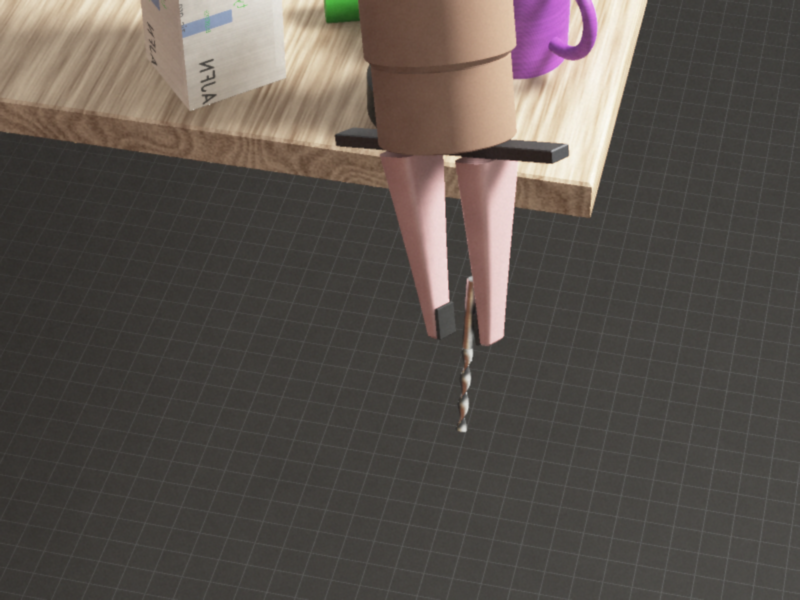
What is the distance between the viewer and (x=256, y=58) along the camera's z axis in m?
1.39

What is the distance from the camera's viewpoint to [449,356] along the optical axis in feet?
7.57

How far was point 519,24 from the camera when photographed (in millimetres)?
1382

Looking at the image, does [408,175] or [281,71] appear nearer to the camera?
[408,175]

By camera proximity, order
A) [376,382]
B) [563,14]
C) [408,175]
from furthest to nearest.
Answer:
[376,382], [563,14], [408,175]

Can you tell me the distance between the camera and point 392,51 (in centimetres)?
87.8

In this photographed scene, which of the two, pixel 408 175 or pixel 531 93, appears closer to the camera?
pixel 408 175

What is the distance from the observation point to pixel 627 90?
8.721ft

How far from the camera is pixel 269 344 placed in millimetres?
2323

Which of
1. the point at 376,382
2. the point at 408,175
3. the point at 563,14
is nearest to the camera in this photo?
the point at 408,175

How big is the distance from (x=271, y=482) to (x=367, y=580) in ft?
0.55

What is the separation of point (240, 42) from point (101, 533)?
2.872 feet

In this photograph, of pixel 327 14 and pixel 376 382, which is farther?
pixel 376 382

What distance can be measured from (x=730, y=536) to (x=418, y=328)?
44.2 cm

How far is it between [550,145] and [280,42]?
53.9 cm

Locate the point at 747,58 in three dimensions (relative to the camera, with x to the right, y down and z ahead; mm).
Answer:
(455, -316, 2706)

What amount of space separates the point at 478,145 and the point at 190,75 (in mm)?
519

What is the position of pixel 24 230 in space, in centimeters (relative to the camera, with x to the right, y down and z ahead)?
(-44.8, -8.3, 246.9)

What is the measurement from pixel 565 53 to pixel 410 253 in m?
0.49

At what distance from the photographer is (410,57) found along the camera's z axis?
87.4 centimetres

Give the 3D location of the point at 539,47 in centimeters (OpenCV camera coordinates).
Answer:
(9.4, -17.1, 139.8)

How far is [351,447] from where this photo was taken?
2.21 metres

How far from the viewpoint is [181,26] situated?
1.34 meters
